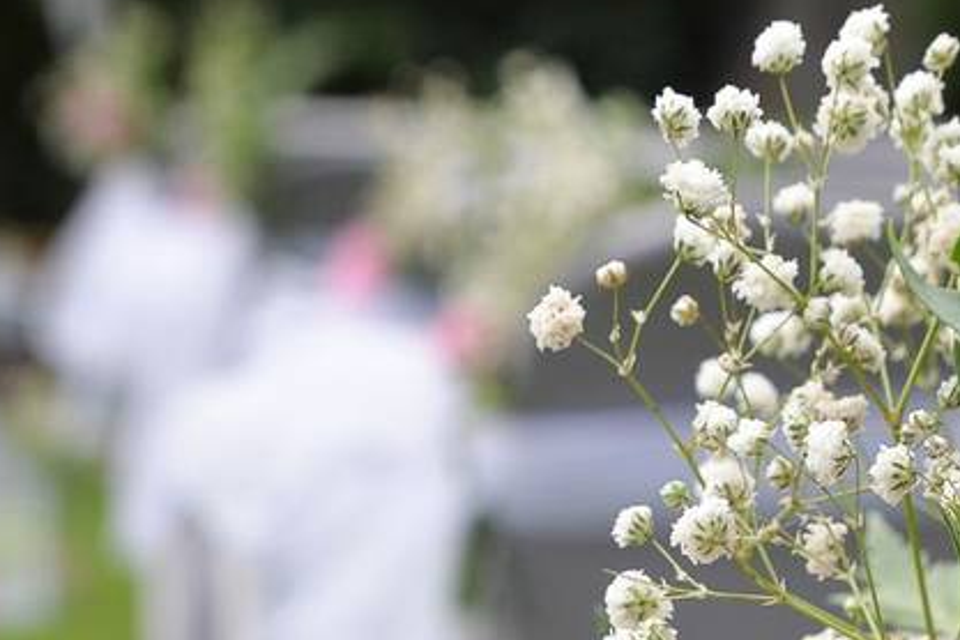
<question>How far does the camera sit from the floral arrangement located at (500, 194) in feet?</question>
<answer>Roughly 9 ft</answer>
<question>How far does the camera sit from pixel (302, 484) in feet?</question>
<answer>Roughly 9 ft</answer>
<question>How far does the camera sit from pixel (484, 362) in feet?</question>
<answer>Roughly 8 ft</answer>
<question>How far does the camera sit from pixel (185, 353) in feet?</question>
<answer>Roughly 11 ft</answer>
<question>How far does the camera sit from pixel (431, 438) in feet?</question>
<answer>Roughly 8 ft</answer>
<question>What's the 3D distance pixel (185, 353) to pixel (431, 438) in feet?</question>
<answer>Roughly 3 ft</answer>
